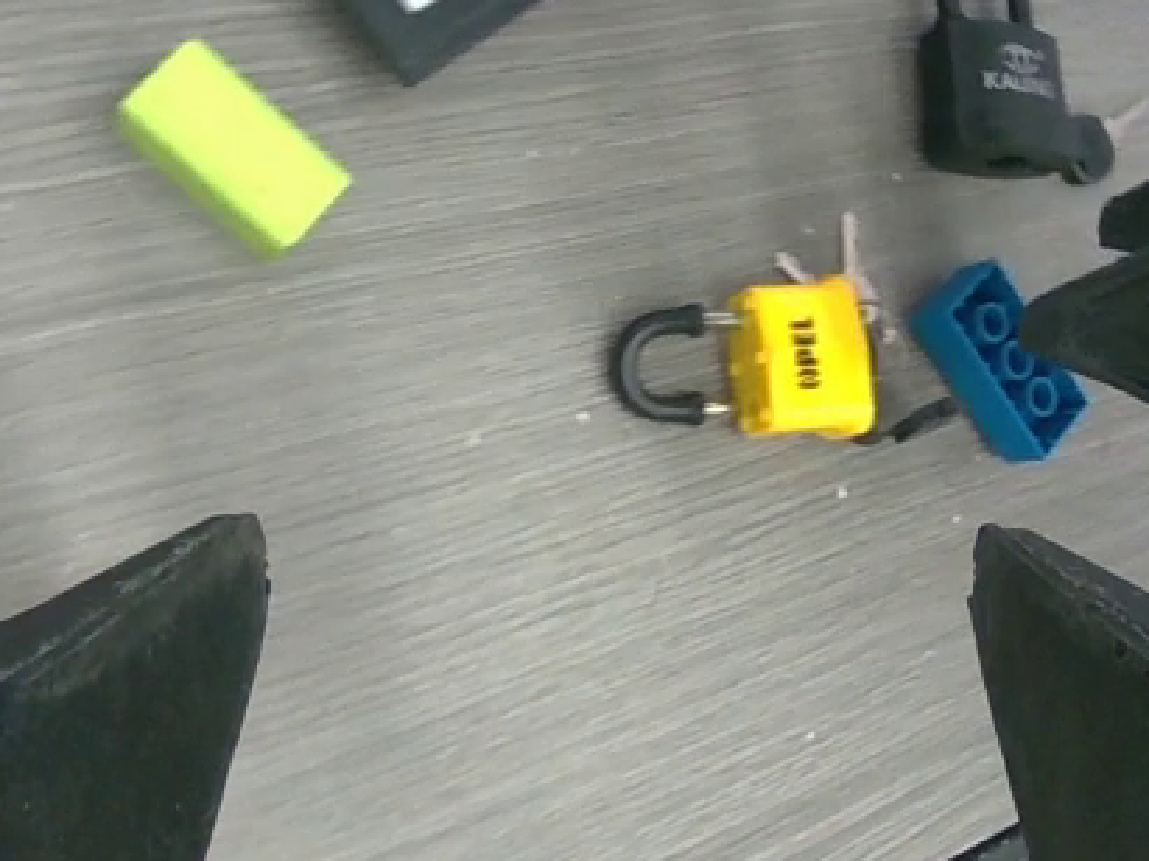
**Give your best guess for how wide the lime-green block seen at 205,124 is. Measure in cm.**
2.9cm

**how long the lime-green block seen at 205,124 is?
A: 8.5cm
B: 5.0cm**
B

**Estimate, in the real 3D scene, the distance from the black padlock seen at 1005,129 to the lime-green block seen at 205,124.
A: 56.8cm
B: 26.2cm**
B

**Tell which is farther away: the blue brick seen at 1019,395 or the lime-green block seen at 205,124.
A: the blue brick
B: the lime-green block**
A

